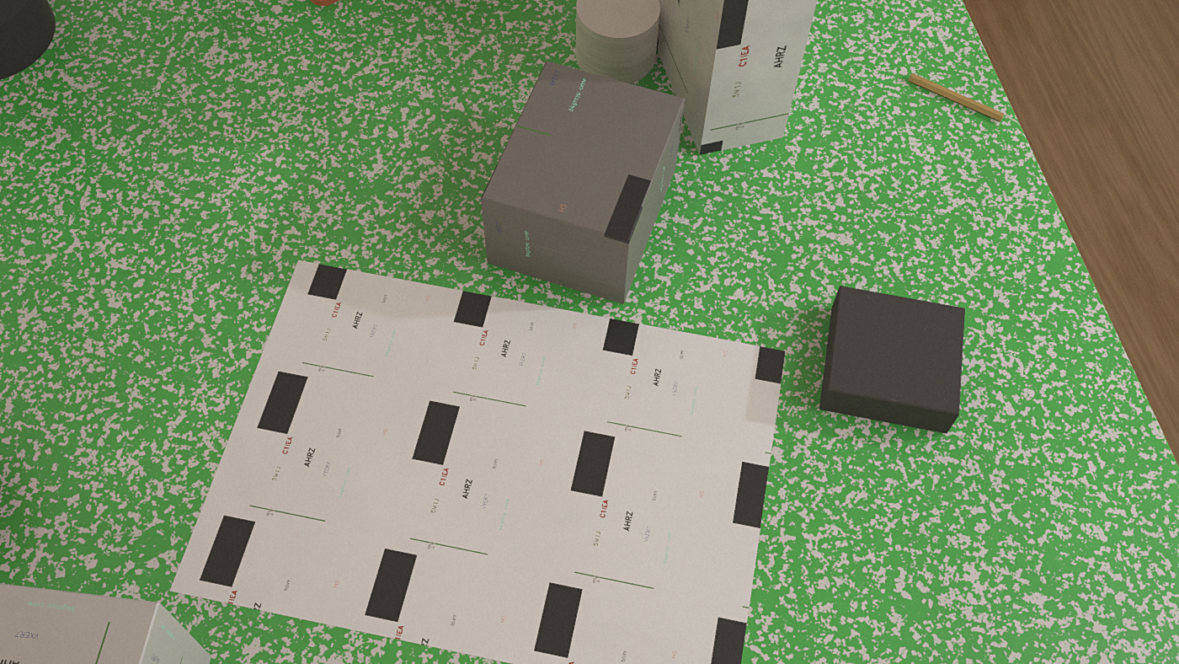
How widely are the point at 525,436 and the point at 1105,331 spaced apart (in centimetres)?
35.0

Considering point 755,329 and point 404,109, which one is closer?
point 755,329

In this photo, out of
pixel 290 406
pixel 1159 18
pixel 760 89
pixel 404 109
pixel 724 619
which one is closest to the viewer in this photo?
pixel 724 619

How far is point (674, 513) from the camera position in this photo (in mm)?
656

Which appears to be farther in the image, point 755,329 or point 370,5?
point 370,5

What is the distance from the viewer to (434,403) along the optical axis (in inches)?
27.02

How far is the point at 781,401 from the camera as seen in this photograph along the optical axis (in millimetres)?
691

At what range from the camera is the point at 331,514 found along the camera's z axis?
2.139ft

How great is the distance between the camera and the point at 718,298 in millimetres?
725

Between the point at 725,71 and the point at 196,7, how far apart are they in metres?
0.378

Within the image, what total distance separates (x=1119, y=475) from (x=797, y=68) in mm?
298

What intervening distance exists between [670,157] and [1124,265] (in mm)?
1152

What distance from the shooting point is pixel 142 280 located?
2.373 feet

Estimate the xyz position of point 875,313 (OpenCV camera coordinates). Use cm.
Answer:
(16.3, -1.1, 69.2)

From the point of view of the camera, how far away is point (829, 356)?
68.9 cm

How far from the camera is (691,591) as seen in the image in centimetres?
63.5

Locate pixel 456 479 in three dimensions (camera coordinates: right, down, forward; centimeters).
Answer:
(-7.3, 8.1, 66.4)
